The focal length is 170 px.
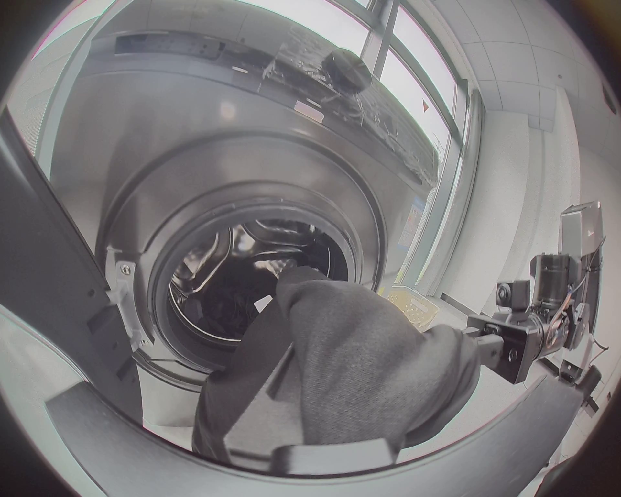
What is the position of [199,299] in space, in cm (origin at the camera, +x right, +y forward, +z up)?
(-31.7, 41.6, -14.6)

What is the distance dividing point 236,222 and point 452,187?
7.524ft

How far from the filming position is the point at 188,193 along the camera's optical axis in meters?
0.131

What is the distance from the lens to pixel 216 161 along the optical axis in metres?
0.131

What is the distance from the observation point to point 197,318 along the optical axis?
1.167ft

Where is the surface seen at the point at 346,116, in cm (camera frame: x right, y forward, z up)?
(4.2, 15.8, 15.1)

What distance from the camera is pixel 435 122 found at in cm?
118.0

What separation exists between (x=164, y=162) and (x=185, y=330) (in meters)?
0.252

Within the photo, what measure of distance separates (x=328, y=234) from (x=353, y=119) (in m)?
0.149

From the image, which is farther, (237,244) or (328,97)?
(237,244)

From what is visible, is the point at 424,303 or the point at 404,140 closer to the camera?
the point at 404,140

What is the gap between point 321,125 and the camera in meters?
0.154

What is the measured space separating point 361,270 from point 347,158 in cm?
19.4

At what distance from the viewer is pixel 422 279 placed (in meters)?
1.813

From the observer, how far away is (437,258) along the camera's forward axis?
1.698 metres

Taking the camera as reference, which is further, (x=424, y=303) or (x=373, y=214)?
(x=424, y=303)

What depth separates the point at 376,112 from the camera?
17.1 cm

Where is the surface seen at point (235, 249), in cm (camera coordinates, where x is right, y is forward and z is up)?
(-20.6, 44.3, -0.2)

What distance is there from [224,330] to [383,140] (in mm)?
494

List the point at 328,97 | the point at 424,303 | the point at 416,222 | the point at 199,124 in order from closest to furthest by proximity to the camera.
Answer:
the point at 199,124, the point at 328,97, the point at 416,222, the point at 424,303

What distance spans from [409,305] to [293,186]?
0.980 metres

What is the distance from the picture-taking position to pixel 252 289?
0.446 meters

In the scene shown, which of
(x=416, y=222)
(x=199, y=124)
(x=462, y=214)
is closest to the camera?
(x=199, y=124)
